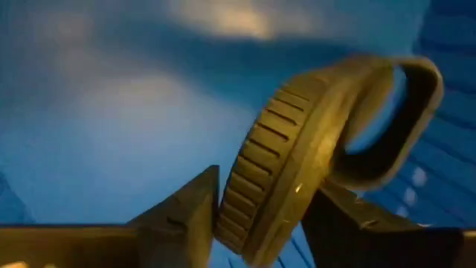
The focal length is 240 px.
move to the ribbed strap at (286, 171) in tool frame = Right by 4 mm, up by 20 mm and back by 32 mm
